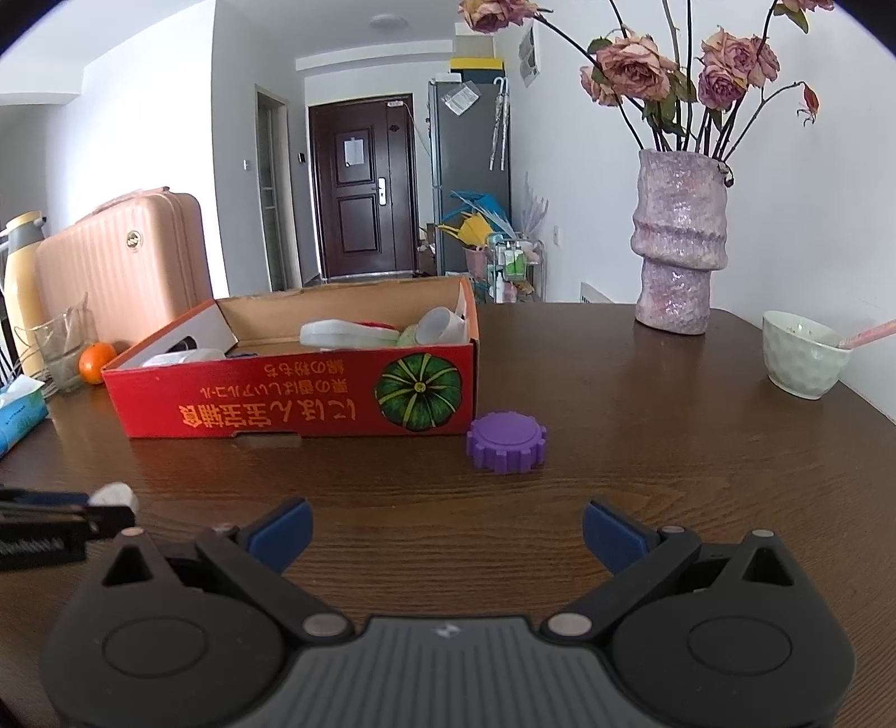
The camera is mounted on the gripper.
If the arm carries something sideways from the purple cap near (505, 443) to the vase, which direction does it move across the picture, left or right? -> right
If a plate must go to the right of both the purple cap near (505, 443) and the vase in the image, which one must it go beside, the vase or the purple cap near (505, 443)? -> the vase
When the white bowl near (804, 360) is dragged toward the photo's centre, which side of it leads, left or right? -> left
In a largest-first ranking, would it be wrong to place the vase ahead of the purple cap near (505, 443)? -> no
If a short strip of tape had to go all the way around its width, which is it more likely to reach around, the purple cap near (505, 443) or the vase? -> the purple cap
